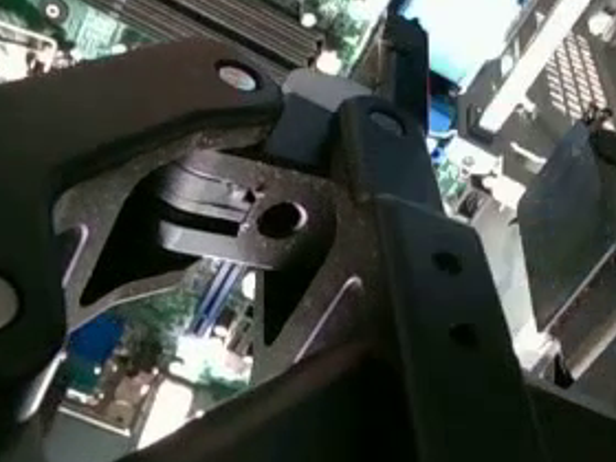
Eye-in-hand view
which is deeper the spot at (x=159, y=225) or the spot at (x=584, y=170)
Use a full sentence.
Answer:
Seen from the camera, of the spot at (x=159, y=225) and the spot at (x=584, y=170) the further one is the spot at (x=584, y=170).
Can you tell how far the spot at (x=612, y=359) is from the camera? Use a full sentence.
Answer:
The spot at (x=612, y=359) sits 0.110 m from the camera.
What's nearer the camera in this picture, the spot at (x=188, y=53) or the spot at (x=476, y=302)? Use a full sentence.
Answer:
In this photo, of the spot at (x=188, y=53) and the spot at (x=476, y=302), the one closer to the camera is the spot at (x=476, y=302).
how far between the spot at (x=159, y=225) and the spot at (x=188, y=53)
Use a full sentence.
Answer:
Taking depth into account, the spot at (x=159, y=225) and the spot at (x=188, y=53) are 0.021 m apart.
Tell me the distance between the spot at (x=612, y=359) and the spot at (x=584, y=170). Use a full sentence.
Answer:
The spot at (x=612, y=359) and the spot at (x=584, y=170) sit about 0.040 m from each other.
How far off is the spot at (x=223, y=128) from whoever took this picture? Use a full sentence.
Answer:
The image puts the spot at (x=223, y=128) at a depth of 0.101 m.
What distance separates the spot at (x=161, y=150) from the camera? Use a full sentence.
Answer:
Measured from the camera, the spot at (x=161, y=150) is 0.095 m away.
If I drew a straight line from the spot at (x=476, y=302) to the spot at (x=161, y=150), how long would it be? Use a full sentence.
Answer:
The distance from the spot at (x=476, y=302) to the spot at (x=161, y=150) is 0.037 m.
